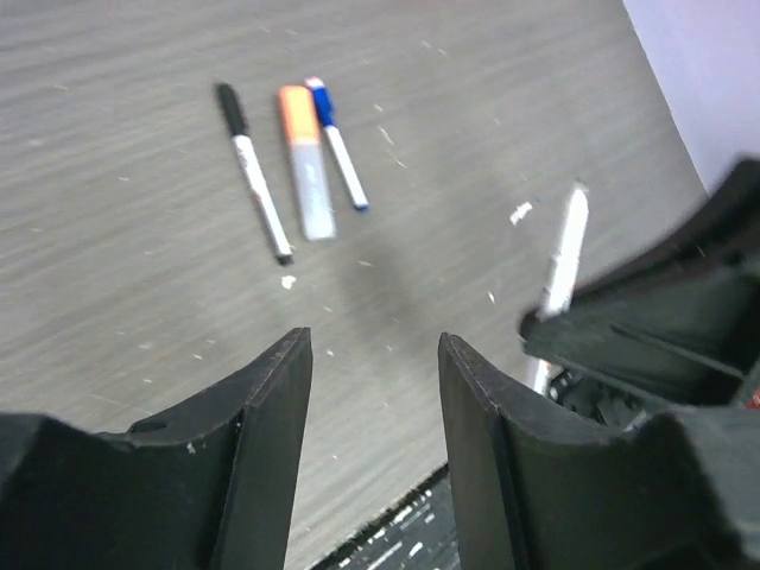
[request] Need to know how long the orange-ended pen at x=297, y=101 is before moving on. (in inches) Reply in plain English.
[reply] Based on the photo, the length of the orange-ended pen at x=297, y=101 is estimated at 4.7 in.
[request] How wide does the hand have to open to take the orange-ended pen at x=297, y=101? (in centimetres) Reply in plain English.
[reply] The real width of the orange-ended pen at x=297, y=101 is roughly 2.3 cm.
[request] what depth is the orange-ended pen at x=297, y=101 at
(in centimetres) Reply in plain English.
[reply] The camera sees the orange-ended pen at x=297, y=101 at a depth of 35.2 cm.
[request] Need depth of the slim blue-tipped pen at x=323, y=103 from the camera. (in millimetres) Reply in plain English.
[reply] From where the picture was taken, the slim blue-tipped pen at x=323, y=103 is about 365 mm away.
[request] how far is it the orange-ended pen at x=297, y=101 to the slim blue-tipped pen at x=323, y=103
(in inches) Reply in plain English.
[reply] From the orange-ended pen at x=297, y=101 to the slim blue-tipped pen at x=323, y=103 it is 0.9 in.
